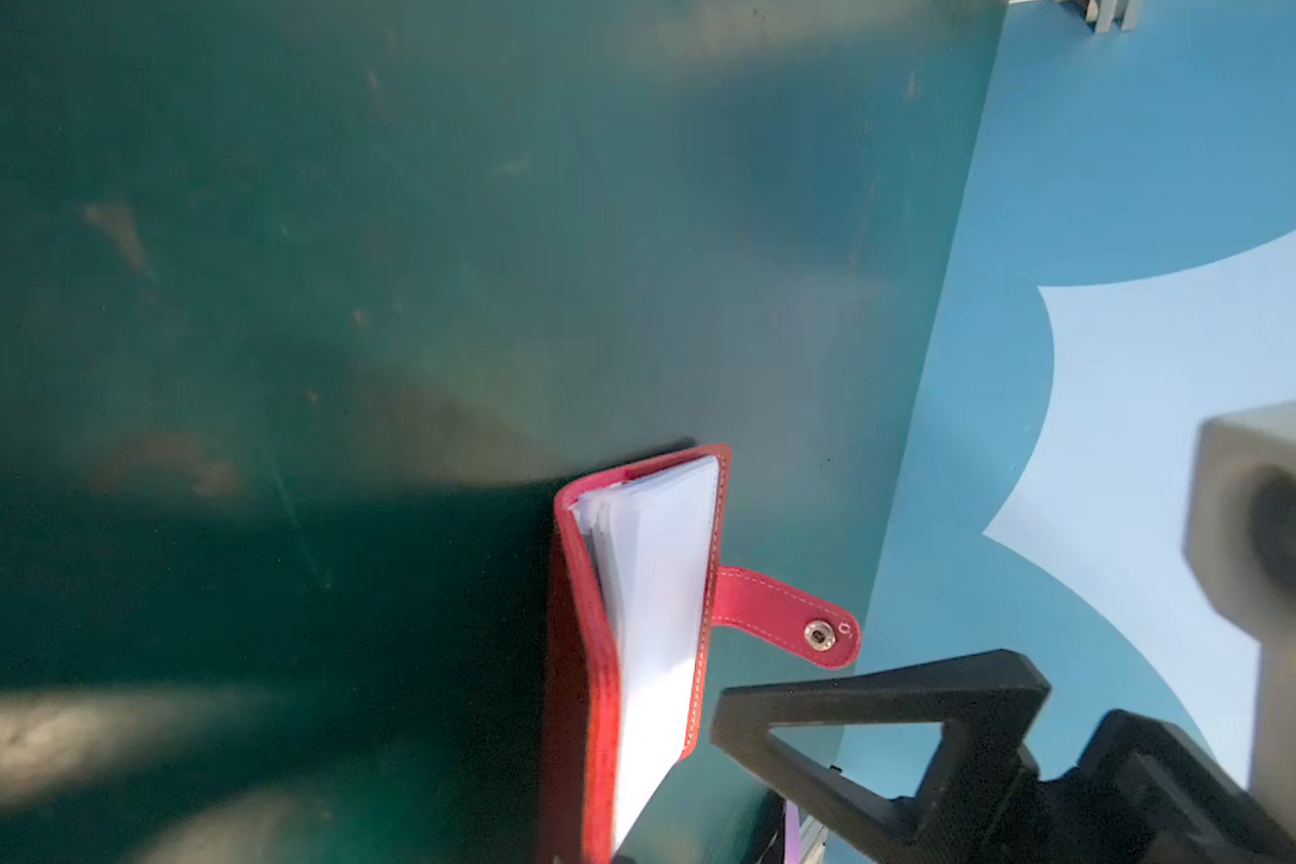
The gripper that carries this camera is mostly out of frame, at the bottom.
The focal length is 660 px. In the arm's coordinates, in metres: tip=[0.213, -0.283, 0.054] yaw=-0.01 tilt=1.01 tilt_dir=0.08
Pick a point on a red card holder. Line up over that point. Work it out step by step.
Red card holder: pixel (761, 606)
Going straight down, the gripper lands at: (395, 747)
Offset right in the picture ≈ 0.120 m
Offset up in the picture ≈ -0.030 m, ignoring height (the point only appears above the landing spot because of the viewpoint)
Picture right, in the arm's axes = (cos(yaw), sin(yaw)) = (cos(-0.01), sin(-0.01)) = (1.000, -0.010)
Picture up, in the arm's axes = (-sin(yaw), cos(yaw)) = (0.010, 1.000)
Move = offset right * picture right + offset up * picture up = 0.120 * (1.000, -0.010) + (-0.030) * (0.010, 1.000) = (0.120, -0.031) m
Goal = tip + move = (0.213, -0.283) + (0.120, -0.031) = (0.333, -0.314) m
Distance to move = sqrt(0.120^2 + (-0.031)^2) = 0.124 m
Lined up already (within 0.02 m)? 0.124 >= 0.02, so no
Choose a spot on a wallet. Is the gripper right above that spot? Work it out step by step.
Wallet: pixel (642, 593)
Going straight down, the gripper lands at: (395, 747)
Offset right in the picture ≈ 0.064 m
Offset up in the picture ≈ 0.000 m
Picture right, in the arm's axes = (cos(yaw), sin(yaw)) = (cos(-0.01), sin(-0.01)) = (1.000, -0.010)
Picture up, in the arm's axes = (-sin(yaw), cos(yaw)) = (0.010, 1.000)
Move = offset right * picture right + offset up * picture up = 0.064 * (1.000, -0.010) + 0.000 * (0.010, 1.000) = (0.064, -0.001) m
Goal = tip + move = (0.213, -0.283) + (0.064, -0.001) = (0.277, -0.284) m
Distance to move = sqrt(0.064^2 + (-0.001)^2) = 0.064 m
Lined up (within 0.02 m)? 0.064 >= 0.02, so no
